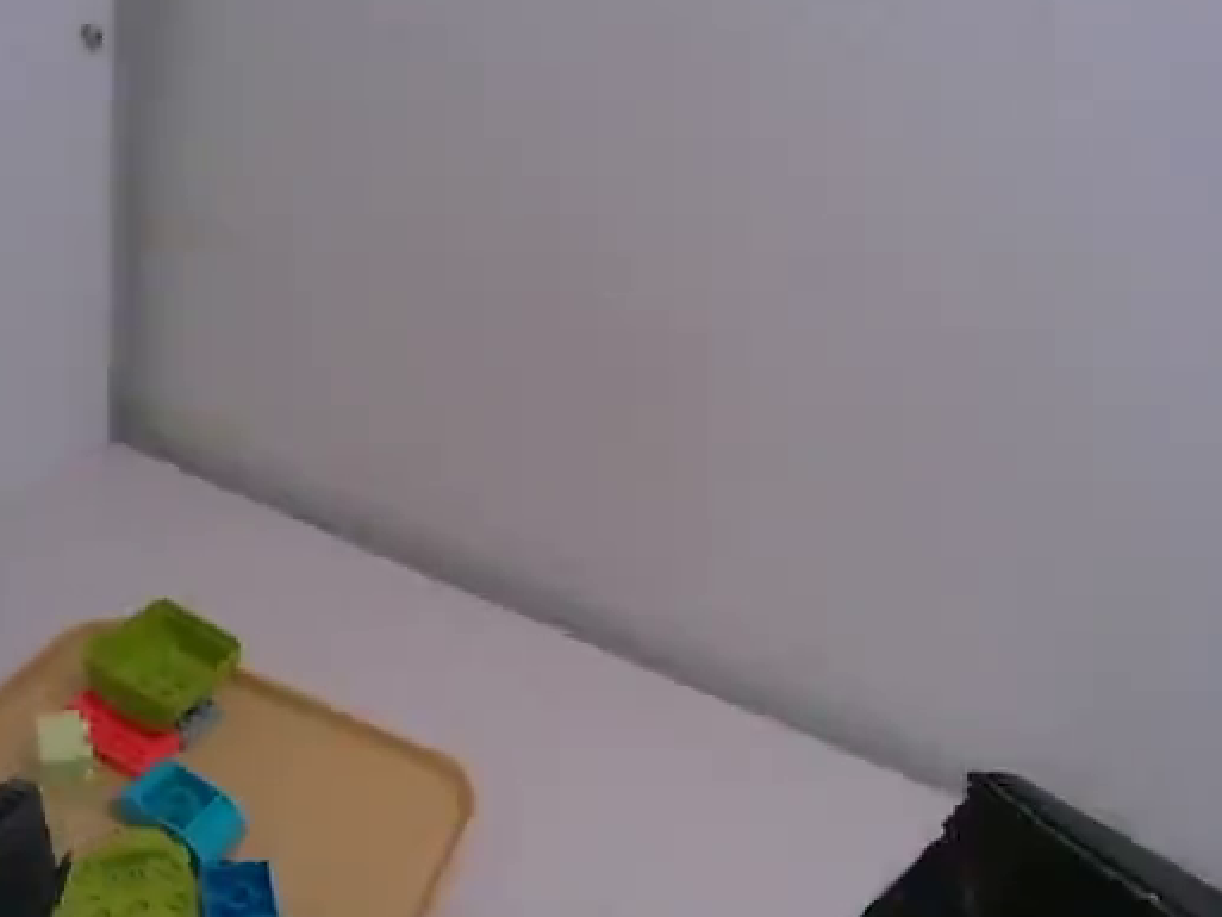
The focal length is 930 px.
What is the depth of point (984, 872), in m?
0.089
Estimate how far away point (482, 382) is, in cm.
64.8
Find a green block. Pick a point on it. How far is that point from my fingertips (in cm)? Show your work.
Where the fingertips would meet: at (508, 827), depth: about 9.5 cm
Green block: at (163, 660), depth: about 51.5 cm
Ahead = object depth - fingertip depth = 51.5 - 9.5 = 42.0 cm
Right of the fingertips: about -19.0 cm
Down from the fingertips: about 6.0 cm
Straight-line distance = sqrt(ahead^2 + right^2 + down^2) = sqrt(42.0^2 + (-19.0)^2 + 6.0^2) = 46.5 cm
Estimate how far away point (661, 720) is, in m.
0.628
